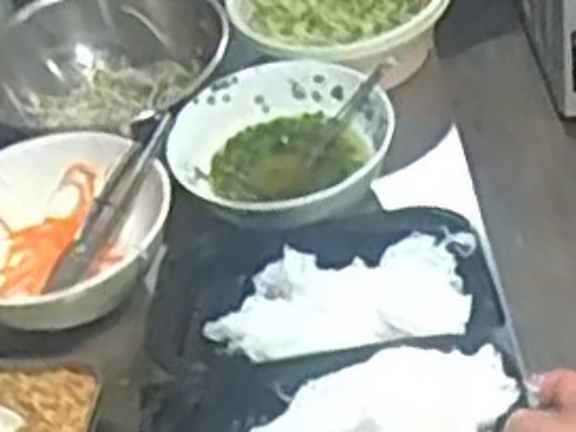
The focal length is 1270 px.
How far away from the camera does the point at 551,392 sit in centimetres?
71.5

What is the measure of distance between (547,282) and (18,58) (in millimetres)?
1083

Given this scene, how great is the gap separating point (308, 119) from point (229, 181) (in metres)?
0.085

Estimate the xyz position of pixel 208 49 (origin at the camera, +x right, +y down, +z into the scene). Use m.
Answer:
(-0.069, -0.147, 1.132)

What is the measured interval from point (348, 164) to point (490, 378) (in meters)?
0.343

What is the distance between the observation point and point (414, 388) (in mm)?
716

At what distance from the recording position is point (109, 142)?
101.9 cm

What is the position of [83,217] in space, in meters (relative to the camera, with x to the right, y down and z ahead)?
(-0.153, 0.001, 0.978)

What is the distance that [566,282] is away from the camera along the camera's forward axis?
1972 millimetres

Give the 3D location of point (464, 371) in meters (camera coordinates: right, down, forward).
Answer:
(0.102, 0.090, 0.724)

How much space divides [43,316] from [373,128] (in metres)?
0.303

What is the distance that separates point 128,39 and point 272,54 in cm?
16.8

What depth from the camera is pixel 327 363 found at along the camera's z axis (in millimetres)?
770

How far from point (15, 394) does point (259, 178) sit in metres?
0.269

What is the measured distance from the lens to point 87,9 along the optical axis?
1.148 metres

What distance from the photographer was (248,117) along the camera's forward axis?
1.071 meters

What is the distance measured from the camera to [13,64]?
3.723 ft

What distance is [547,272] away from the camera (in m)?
1.987
